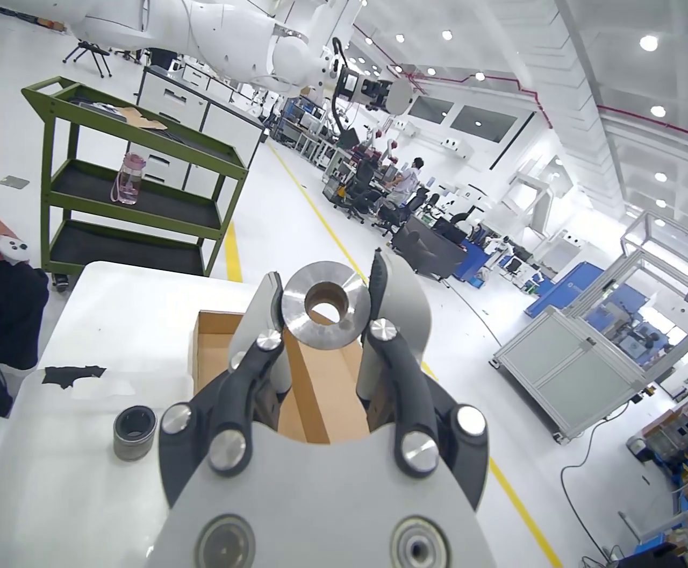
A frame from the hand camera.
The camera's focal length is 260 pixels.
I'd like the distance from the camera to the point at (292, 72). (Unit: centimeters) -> 47.1 centimeters
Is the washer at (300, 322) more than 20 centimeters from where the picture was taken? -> no
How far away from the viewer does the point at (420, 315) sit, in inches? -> 4.0 inches
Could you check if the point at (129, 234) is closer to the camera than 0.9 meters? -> no
